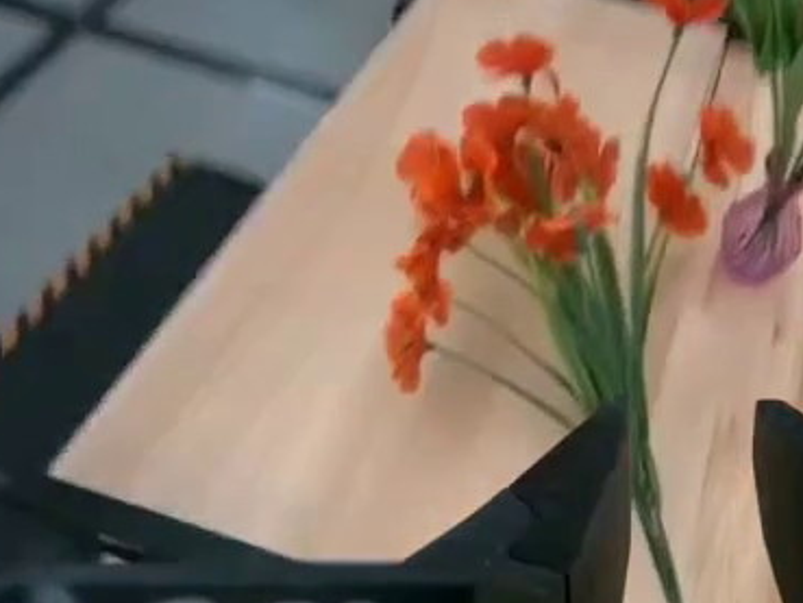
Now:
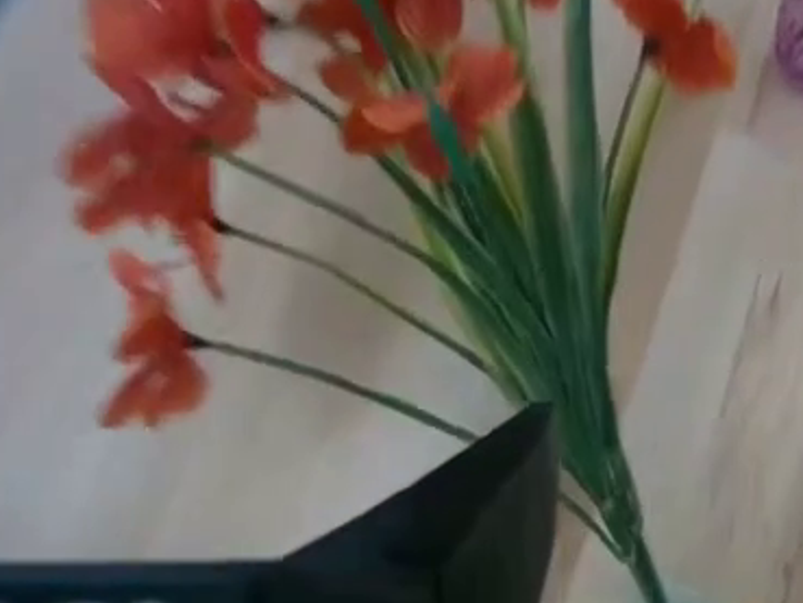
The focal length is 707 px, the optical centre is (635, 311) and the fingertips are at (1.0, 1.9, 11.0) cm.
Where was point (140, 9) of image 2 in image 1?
[433, 179]
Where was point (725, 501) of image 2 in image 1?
[707, 580]
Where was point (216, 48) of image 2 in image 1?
[462, 201]
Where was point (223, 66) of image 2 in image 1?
[465, 208]
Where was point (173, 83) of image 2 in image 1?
[445, 215]
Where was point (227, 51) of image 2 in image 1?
[467, 202]
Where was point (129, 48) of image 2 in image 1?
[432, 198]
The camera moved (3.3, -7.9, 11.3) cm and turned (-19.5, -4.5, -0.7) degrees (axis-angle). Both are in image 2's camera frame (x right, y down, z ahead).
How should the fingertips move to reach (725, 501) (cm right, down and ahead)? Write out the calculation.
Same point in image 1: (707, 580)
Lens distortion: small
With the camera's turn undone = (707, 580) rotated by (19.5, 4.5, 0.7) degrees = (756, 330)
Disparity in y = 330 - 501 = -171 px
Pixels from centre = 330 - 311 = 19 px
Depth = (focal length * move down - pixels from centre * move ahead) / disparity = (707 * (-7.9) - 19 * 11.3) / (-171) = (-5585.3 - 214.7) / (-171) = -5800 / (-171) = 33.9 cm
Right of the camera = (x - centre x) * depth / focal length = (725 - 635) * 33.9 / 707 = 4.3 cm
Down from the camera = (y - centre y) * depth / focal length = (501 - 311) * 33.9 / 707 = 9.1 cm
From the fingertips = (right, down, depth) - fingertips = (4.3, 9.1, 33.9) - (1.0, 1.9, 11.0) = (3.3, 7.2, 22.9) cm
Between the fingers? no
